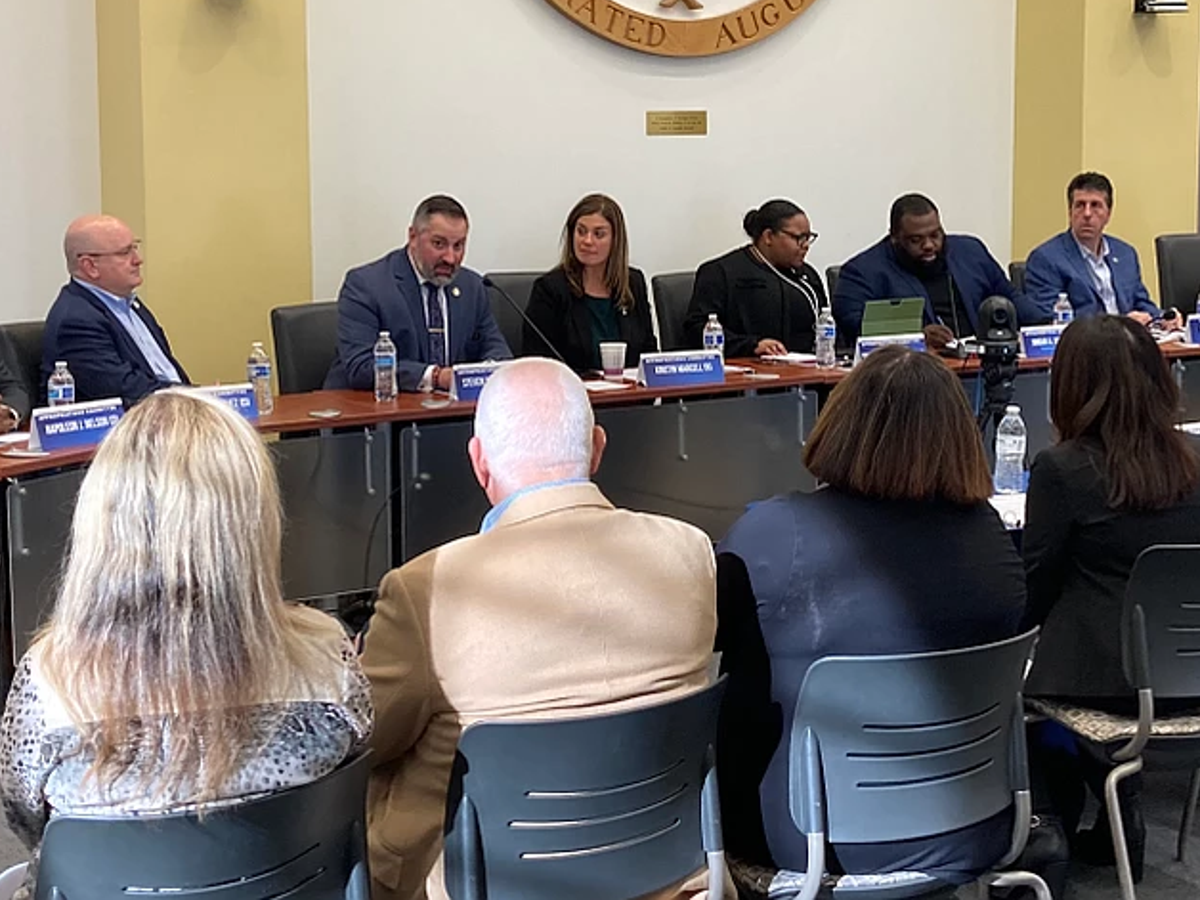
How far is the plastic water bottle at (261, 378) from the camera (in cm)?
463.7
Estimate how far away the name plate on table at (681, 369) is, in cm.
509.4
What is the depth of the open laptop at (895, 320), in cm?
548.4
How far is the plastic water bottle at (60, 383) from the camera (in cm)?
436.7
